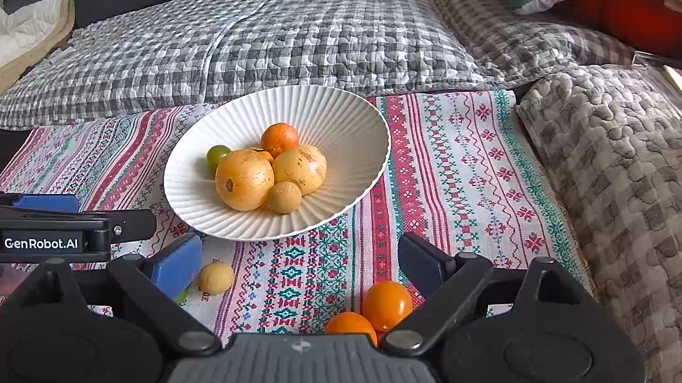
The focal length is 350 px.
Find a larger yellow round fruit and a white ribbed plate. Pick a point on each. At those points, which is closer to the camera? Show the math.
Larger yellow round fruit: pixel (243, 172), depth ≈ 27.6 cm
White ribbed plate: pixel (332, 119), depth ≈ 36.2 cm
Compare the depths: 27.6 < 36.2
Answer: larger yellow round fruit
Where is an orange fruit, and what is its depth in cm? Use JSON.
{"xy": [345, 322], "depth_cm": 19.6}
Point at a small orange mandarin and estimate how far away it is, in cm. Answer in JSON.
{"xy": [280, 136], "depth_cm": 33.8}
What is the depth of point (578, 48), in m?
0.330
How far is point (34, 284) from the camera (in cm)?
6.6
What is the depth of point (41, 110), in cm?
55.6
